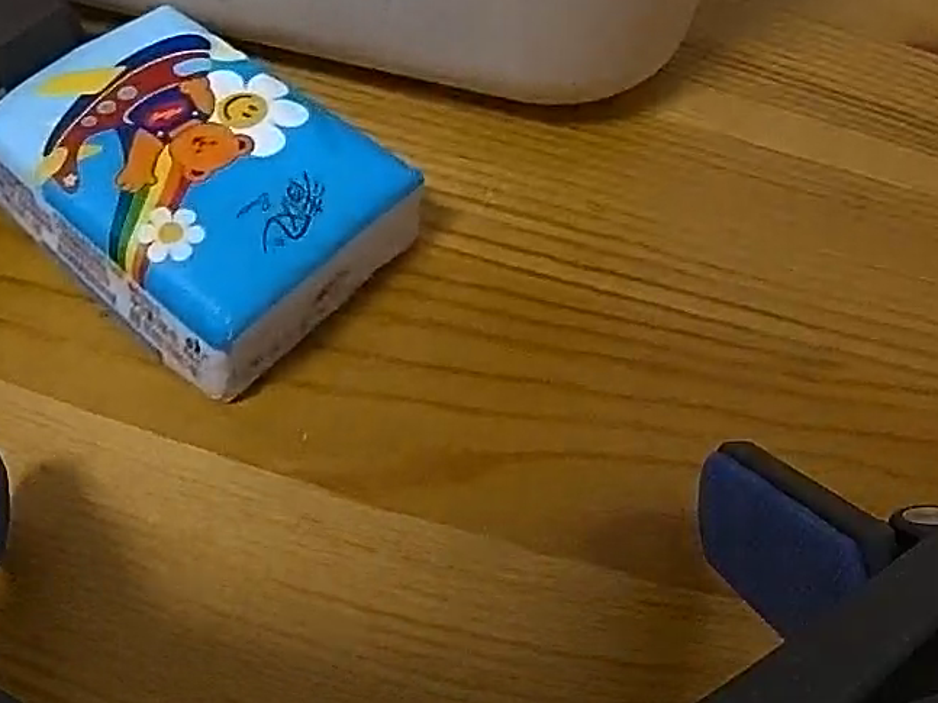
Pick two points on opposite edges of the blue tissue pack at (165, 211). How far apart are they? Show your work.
Physical size ~ 4.9 cm
Edge pixels: (89, 290), (289, 85)
Apparent size = sqrt((289 - 89)**2 + (290 - 85)**2) = 286 px
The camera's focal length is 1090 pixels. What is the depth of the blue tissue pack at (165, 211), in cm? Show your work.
Distance = focal length * physical size / apparent size = 1090 * 4.9 / 286 = 18.7 cm
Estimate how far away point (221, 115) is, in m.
0.183
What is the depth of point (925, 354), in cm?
18.2
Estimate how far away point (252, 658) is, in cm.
14.5
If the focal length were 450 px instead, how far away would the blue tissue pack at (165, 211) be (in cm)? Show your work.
Distance = focal length * physical size / apparent size = 450 * 4.9 / 286 = 7.7 cm
